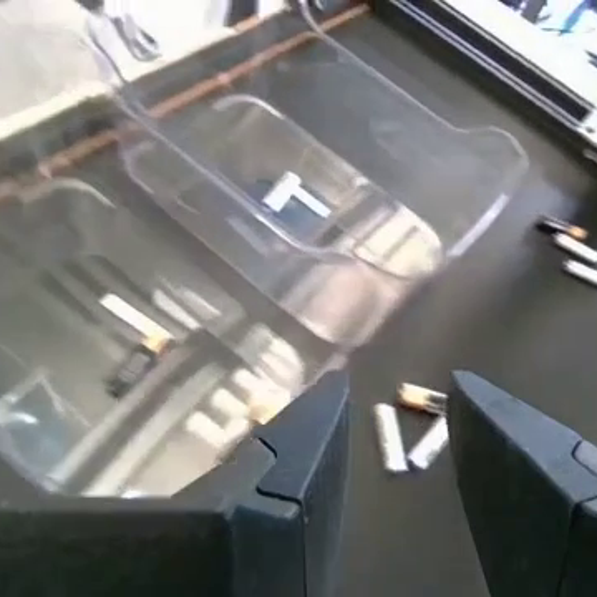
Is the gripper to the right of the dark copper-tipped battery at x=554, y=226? No.
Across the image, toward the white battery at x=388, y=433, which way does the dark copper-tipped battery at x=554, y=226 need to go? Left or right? Left.
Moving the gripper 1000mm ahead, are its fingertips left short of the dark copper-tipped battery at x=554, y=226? No.
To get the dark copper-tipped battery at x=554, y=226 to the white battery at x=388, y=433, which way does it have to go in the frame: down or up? Down.
